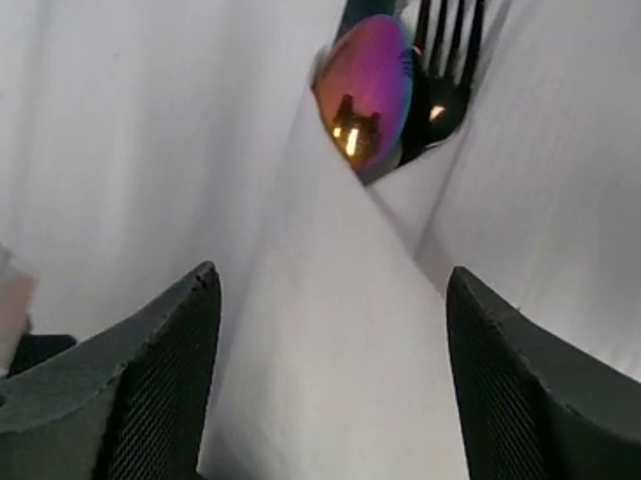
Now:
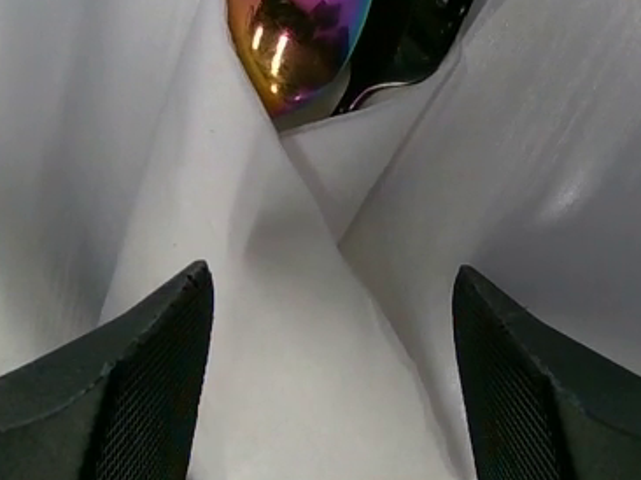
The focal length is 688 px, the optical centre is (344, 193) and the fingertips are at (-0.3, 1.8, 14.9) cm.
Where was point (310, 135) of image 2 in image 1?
[383, 182]
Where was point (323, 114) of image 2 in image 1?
[389, 170]
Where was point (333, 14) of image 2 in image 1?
[384, 118]
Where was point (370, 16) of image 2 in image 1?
[410, 111]
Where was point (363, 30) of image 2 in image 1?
[406, 119]
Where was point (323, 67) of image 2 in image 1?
[383, 144]
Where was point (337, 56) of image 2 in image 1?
[391, 137]
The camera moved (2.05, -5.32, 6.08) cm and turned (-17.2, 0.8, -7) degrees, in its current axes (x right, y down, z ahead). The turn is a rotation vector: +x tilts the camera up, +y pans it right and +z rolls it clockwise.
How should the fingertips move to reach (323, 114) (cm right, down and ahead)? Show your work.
Match in image 1: (389, 170)
Lens distortion: small
Corrected for the turn = (389, 170) rotated by (17.2, -0.8, 7) degrees = (397, -39)
Disparity in y = -39 - 114 = -153 px
Pixels from centre = -39 - 193 = -232 px
Depth = (focal length × move down - pixels from centre × move ahead) / disparity = (688 × (-5.32) - (-232) × 6.08) / (-153) = (-3660.16 - (-1410.56)) / (-153) = -2249.6 / (-153) = 14.7 cm
Right of the camera = (x - centre x) × depth / focal length = (323 - 344) × 14.7 / 688 = -0.4 cm
Down from the camera = (y - centre y) × depth / focal length = (114 - 193) × 14.7 / 688 = -1.7 cm
From the fingertips = (right, down, depth) - fingertips = (-0.4, -1.7, 14.7) - (-0.3, 1.8, 14.9) = (-0.1, -3.5, -0.2) cm
Would closing now pinch that exact spot? no
